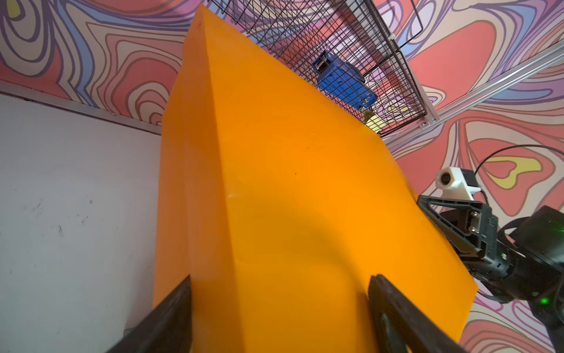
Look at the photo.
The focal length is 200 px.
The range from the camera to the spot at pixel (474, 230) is 0.270 m.
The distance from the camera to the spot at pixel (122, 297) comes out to 0.319 m.
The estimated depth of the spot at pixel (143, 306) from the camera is 0.331 m.
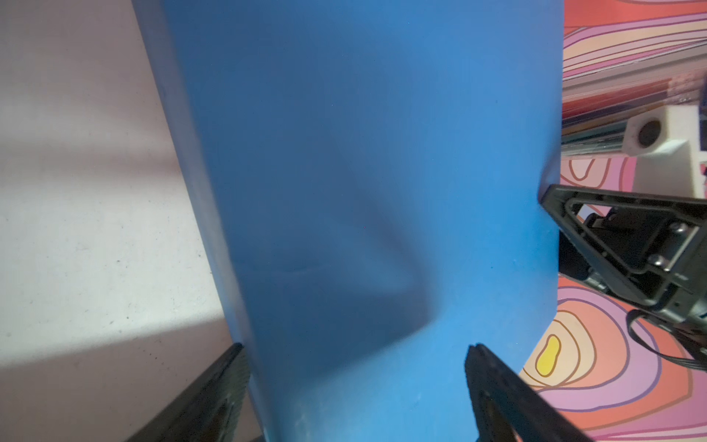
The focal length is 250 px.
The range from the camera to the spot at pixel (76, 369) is 0.126 m.
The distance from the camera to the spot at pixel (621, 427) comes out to 0.453 m.
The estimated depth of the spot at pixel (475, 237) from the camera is 0.127 m.
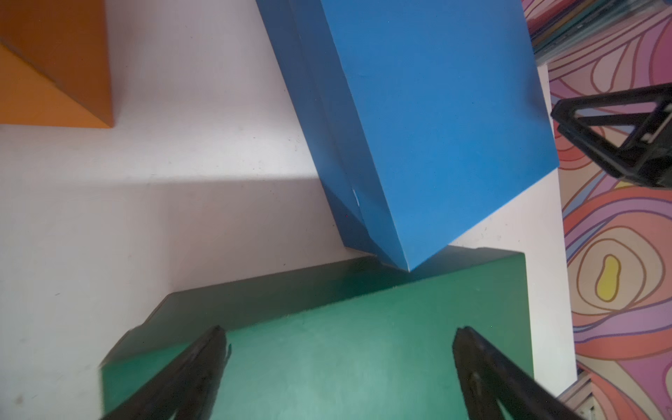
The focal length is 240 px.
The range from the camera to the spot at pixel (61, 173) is 0.187 m.
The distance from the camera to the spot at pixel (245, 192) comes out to 0.243 m.
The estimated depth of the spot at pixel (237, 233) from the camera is 0.239 m.
